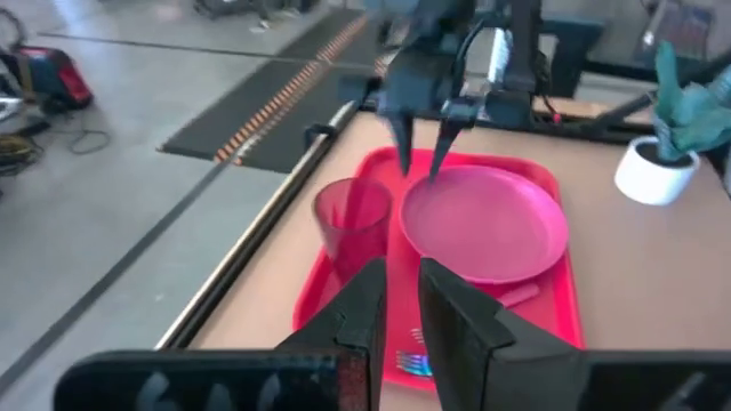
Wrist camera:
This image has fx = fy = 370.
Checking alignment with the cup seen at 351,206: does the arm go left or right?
left
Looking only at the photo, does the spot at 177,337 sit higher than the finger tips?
no
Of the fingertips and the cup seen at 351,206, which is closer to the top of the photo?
the cup seen at 351,206
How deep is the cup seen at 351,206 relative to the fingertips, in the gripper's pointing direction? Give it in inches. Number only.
11
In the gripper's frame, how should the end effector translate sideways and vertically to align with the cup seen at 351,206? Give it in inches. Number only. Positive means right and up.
-1, -3
